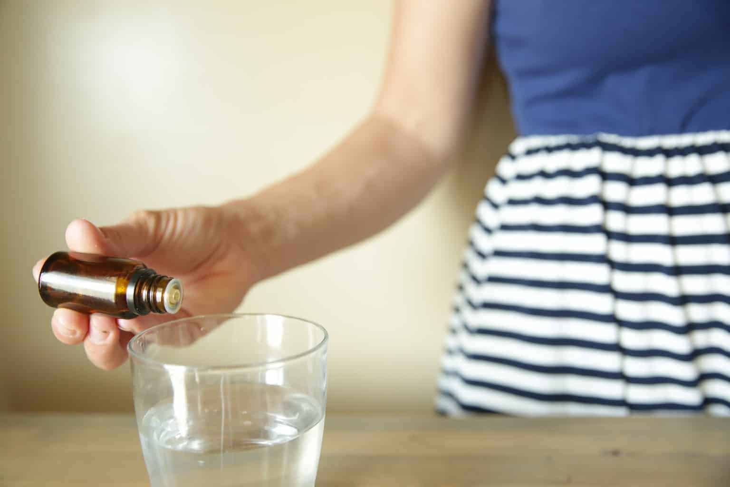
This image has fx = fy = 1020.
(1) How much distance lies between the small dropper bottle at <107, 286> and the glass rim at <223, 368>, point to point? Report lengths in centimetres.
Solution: 7.4 cm
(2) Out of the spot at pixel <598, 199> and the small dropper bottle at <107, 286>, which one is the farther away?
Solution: The spot at pixel <598, 199>
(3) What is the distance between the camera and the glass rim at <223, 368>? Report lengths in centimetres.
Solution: 39.3 cm
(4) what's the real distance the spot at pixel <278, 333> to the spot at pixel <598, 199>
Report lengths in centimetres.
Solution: 27.4 cm
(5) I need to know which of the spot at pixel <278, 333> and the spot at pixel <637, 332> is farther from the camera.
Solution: The spot at pixel <637, 332>
